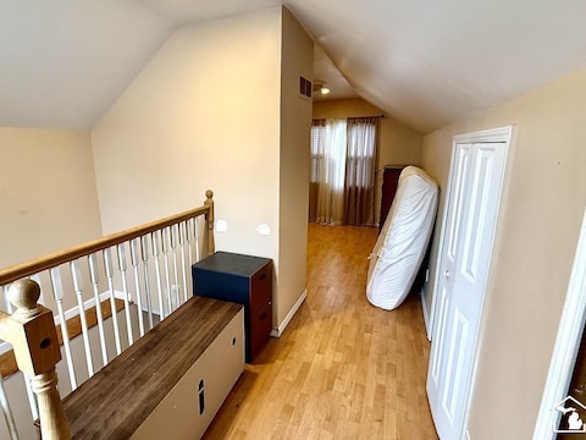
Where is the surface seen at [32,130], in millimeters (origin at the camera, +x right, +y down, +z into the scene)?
(-2243, -772, 2359)

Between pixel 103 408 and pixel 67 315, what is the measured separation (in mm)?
2063

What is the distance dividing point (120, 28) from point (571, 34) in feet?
8.02

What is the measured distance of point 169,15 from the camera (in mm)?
2145

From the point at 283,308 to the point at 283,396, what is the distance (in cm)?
82

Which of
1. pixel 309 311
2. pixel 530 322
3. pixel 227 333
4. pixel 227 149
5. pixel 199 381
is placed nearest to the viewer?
pixel 530 322

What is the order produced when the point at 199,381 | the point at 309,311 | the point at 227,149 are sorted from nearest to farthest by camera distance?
the point at 199,381
the point at 227,149
the point at 309,311

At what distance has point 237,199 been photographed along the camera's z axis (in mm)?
2471

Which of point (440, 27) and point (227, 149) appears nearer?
point (440, 27)

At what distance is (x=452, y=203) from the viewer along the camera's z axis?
2.03 metres

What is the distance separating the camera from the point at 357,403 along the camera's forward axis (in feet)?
6.57

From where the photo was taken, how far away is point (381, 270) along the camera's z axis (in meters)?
3.22

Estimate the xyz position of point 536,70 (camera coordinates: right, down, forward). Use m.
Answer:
(0.71, -0.45, 1.01)

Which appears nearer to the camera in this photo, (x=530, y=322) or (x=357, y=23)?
(x=530, y=322)

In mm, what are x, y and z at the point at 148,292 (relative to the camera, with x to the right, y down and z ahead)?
(-960, 477, 1905)

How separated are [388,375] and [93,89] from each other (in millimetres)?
3197

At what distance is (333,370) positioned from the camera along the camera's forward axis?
2.28 meters

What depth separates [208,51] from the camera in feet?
7.50

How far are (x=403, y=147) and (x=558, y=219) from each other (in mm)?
5473

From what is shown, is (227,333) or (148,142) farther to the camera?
(148,142)

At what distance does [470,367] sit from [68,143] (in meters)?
3.41

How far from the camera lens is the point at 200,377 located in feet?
5.27

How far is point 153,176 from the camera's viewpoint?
2.66m
